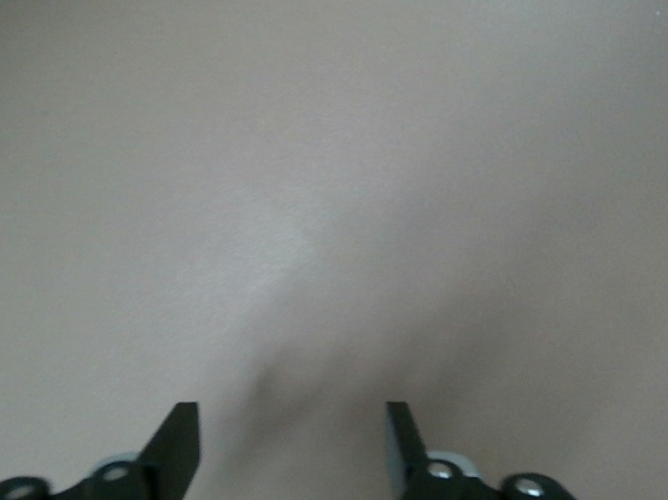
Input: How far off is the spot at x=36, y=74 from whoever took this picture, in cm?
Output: The camera is 24.9 centimeters from the spot at x=36, y=74.
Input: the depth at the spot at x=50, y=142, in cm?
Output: 24.5 centimeters or so.
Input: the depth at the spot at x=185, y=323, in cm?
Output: Around 23.8 centimeters.
